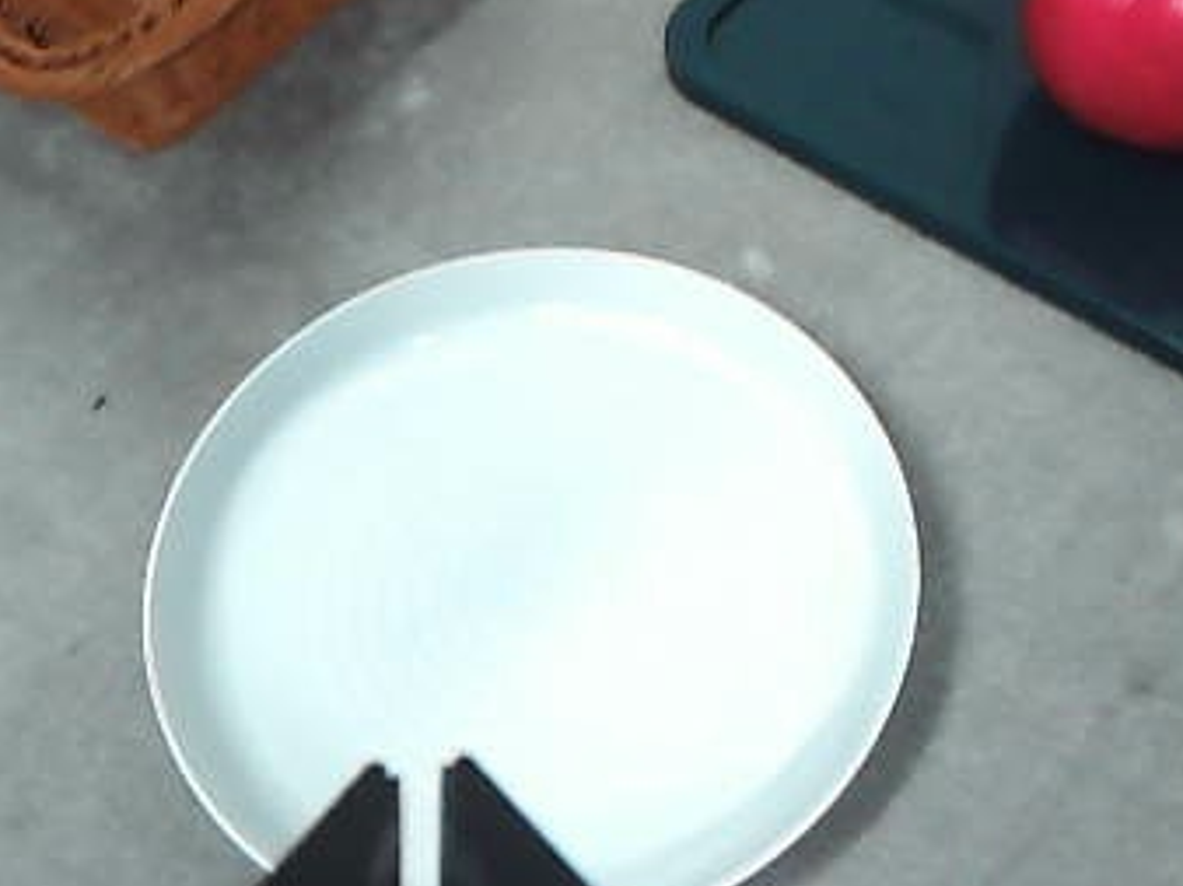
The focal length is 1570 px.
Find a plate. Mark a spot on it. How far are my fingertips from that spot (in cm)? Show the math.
Where the fingertips would meet: at (425, 812), depth ≈ 12.3 cm
Plate: at (551, 516), depth ≈ 40.0 cm
Ahead = object depth − fingertip depth = 40.0 − 12.3 = 27.7 cm
Right of the fingertips ≈ 3.4 cm
Down from the fingertips ≈ -0.8 cm
Straight-line distance = √(ahead² + right² + down²) = √(27.7² + 3.4² + (-0.8)²) = 27.9 cm
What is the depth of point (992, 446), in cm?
38.8
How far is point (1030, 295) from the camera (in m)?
0.409
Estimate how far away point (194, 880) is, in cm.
37.2
